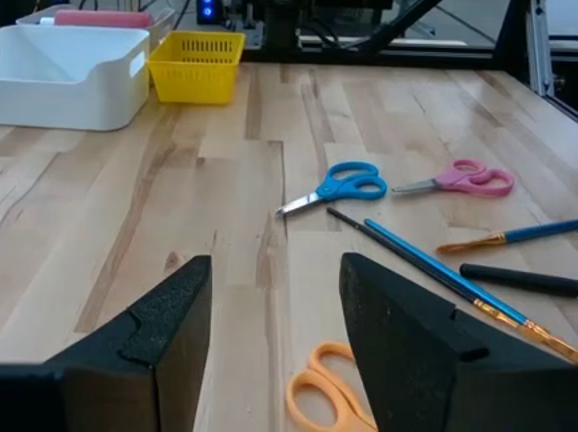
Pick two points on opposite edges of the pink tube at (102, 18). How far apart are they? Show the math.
Physical size ≈ 14.0 cm
Opposite edges: (55, 17), (151, 20)
Size in pixels = √((151 − 55)² + (20 − 17)²) = 96 px
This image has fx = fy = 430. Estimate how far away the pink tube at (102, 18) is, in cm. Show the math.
Distance = focal length × physical size / size in pixels = 430 × 14.0 / 96 = 62.7 cm
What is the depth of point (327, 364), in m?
0.245
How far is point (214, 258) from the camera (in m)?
0.320
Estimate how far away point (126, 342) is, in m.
0.063
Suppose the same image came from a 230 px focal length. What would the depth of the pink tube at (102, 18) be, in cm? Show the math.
Distance = focal length × physical size / size in pixels = 230 × 14.0 / 96 = 33.5 cm
